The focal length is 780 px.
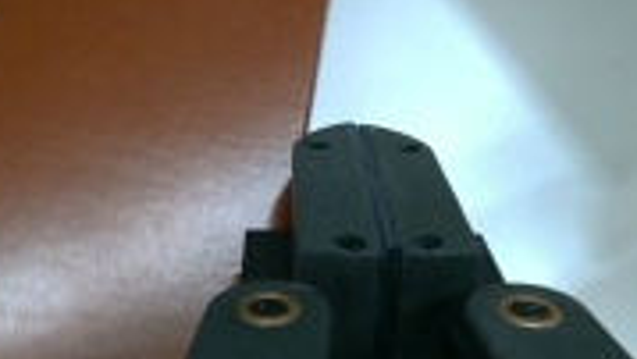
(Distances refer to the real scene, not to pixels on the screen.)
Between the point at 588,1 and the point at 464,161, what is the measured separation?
43mm

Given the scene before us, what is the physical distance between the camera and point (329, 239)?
82 mm

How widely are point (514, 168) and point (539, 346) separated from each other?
0.372 ft

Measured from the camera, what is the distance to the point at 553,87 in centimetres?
18.1

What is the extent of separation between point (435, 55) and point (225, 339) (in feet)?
0.445

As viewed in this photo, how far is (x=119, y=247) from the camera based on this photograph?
95 mm

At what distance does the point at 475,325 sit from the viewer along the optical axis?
0.072 metres

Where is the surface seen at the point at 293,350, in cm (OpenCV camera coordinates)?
(-0.2, 1.5, 6.8)

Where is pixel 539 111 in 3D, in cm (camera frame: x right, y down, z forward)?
(5.2, -1.6, 18.5)

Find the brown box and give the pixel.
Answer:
(122, 65)

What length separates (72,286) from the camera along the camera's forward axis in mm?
95

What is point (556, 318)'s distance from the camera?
0.239 feet

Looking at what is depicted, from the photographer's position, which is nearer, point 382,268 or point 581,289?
point 382,268

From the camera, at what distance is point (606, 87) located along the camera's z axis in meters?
0.169

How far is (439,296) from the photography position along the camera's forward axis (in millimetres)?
80

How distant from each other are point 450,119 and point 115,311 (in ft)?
0.354
